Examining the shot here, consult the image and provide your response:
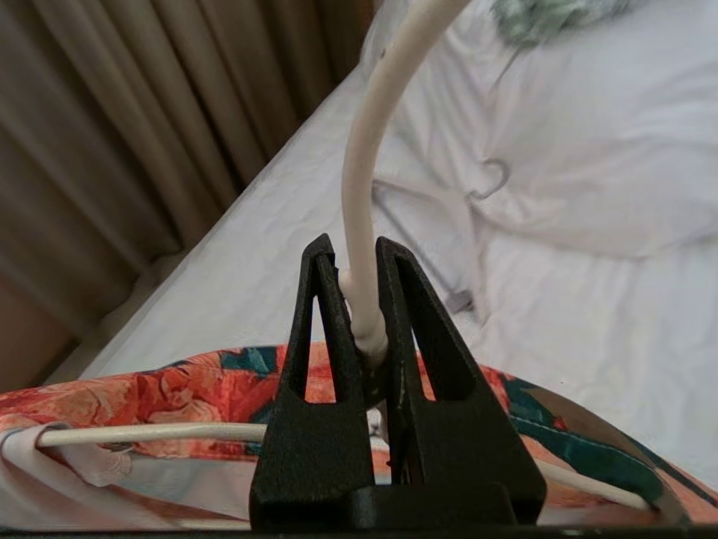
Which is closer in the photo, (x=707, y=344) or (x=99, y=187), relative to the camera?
(x=707, y=344)

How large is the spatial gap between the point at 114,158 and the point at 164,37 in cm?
41.8

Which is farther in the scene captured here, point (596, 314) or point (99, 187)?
point (99, 187)

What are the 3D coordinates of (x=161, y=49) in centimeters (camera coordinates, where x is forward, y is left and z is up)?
(141.8, 60.2, 66.9)

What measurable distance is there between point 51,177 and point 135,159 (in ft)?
0.954

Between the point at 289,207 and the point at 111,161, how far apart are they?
792 millimetres

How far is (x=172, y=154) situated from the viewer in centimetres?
155.0

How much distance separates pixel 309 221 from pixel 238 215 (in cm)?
17.7

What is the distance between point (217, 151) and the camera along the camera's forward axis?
5.546 feet

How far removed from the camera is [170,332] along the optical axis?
3.164ft

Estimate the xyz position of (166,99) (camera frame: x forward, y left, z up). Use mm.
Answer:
(1498, 617, 546)

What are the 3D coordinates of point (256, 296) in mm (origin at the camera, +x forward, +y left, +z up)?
(991, 213, -56)

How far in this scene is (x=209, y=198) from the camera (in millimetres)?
1739

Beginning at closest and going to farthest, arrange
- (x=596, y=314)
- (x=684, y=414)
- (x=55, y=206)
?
1. (x=684, y=414)
2. (x=596, y=314)
3. (x=55, y=206)

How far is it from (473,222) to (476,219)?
0.038 feet

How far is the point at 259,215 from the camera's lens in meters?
1.119

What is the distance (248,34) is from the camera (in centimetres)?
164.4

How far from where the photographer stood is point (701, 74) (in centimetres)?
76.8

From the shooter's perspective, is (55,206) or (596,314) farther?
(55,206)

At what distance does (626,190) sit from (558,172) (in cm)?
11.1

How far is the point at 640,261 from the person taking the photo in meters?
0.903

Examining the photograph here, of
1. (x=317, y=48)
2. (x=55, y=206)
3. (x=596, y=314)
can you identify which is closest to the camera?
(x=596, y=314)

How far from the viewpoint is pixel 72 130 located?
1407 mm
